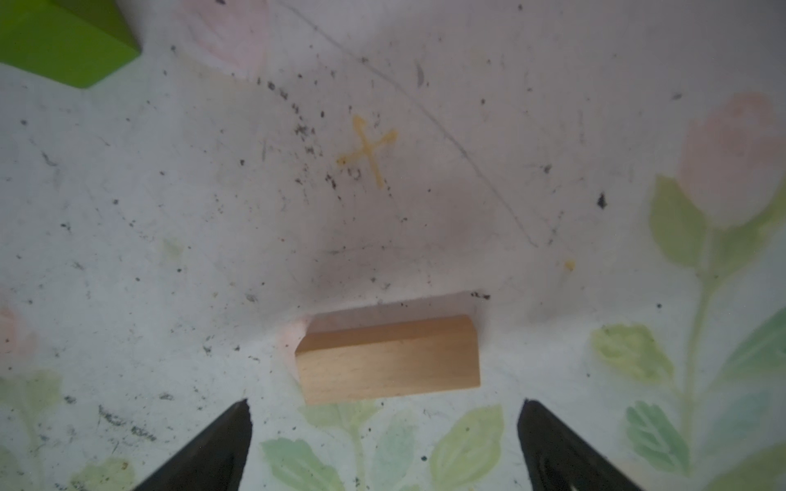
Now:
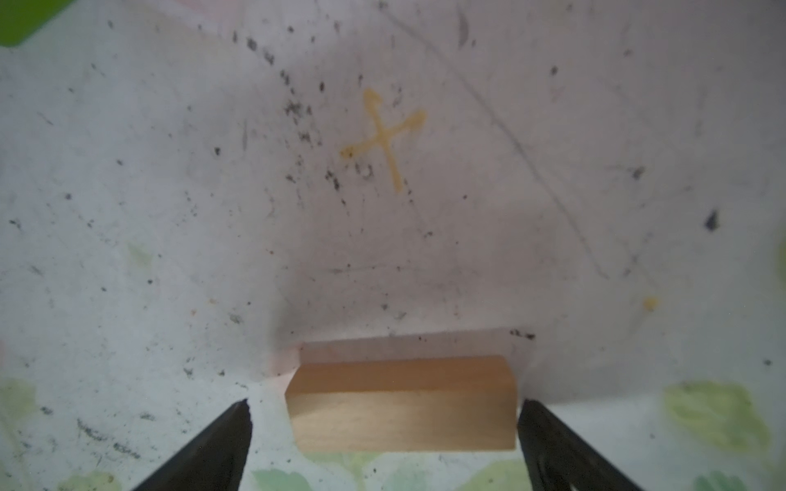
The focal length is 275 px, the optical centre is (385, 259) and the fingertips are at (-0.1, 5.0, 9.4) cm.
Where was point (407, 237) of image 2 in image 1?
[388, 222]
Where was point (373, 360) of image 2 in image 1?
[365, 326]
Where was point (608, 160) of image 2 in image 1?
[526, 160]
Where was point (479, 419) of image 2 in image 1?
[451, 361]
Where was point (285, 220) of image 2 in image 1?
[294, 213]
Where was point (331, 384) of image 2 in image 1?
[332, 343]
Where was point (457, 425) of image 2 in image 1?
[434, 368]
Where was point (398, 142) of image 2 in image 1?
[379, 152]
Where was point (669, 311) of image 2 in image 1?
[583, 270]
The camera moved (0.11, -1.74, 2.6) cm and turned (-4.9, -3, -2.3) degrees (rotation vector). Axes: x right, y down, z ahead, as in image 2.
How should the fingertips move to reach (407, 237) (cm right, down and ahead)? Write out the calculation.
Same point in image 1: (388, 222)
Lens distortion: small
With the camera's turn undone = (388, 222) rotated by (4.9, 3, 2.3) degrees = (405, 198)
Parallax in y = 198 - 237 = -39 px
Pixels from centre = 198 - 259 = -61 px
Depth = (focal length * move down - pixels from centre * move ahead) / parallax = (275 * (-1.74) - (-61) * 2.6) / (-39) = (-478.5 - (-158.6)) / (-39) = -319.9 / (-39) = 8.2 cm
Right of the camera = (x - centre x) * depth / focal length = (407 - 385) * 8.2 / 275 = 0.7 cm
Down from the camera = (y - centre y) * depth / focal length = (237 - 259) * 8.2 / 275 = -0.7 cm
Offset = (right, down, depth) - fingertips = (0.7, -0.7, 8.2) - (-0.1, 5.0, 9.4) = (0.8, -5.7, -1.2) cm
Between the fingers? no
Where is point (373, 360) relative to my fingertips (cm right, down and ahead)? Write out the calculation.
Same point in image 1: (365, 326)
Lens distortion: small
With the camera's turn undone = (365, 326) rotated by (4.9, 3, 2.3) degrees = (377, 301)
Parallax in y = 301 - 360 = -59 px
Pixels from centre = 301 - 259 = 42 px
Depth = (focal length * move down - pixels from centre * move ahead) / parallax = (275 * (-1.74) - 42 * 2.6) / (-59) = (-478.5 - 109.2) / (-59) = -587.7 / (-59) = 10.0 cm
Right of the camera ~ -0.4 cm
Down from the camera ~ 3.4 cm
Offset = (right, down, depth) - fingertips = (-0.4, 3.4, 10.0) - (-0.1, 5.0, 9.4) = (-0.3, -1.6, 0.6) cm
Between the fingers? maybe
